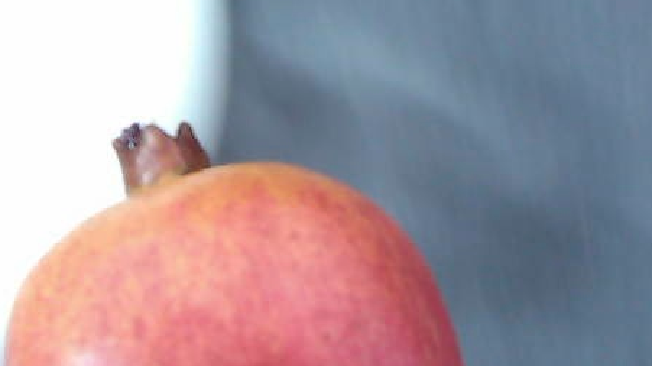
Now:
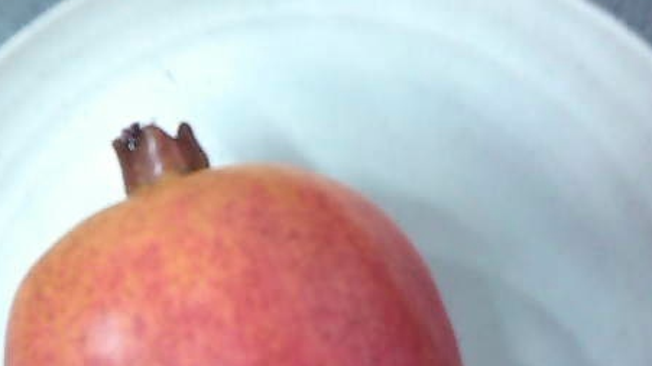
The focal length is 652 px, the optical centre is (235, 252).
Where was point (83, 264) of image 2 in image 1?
moved
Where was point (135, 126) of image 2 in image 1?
moved
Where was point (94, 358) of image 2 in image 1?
moved
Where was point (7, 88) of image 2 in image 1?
out of view
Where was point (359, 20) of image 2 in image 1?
out of view
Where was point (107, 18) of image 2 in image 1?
out of view
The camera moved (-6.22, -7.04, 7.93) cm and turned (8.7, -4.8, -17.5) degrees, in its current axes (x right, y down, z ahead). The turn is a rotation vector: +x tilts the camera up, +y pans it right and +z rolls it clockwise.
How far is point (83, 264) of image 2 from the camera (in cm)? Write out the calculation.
In image 1: it moved, so can't triangulate
Depth ~ 9.1 cm
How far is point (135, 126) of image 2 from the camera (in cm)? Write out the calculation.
In image 1: it moved, so can't triangulate
Depth ~ 10.8 cm
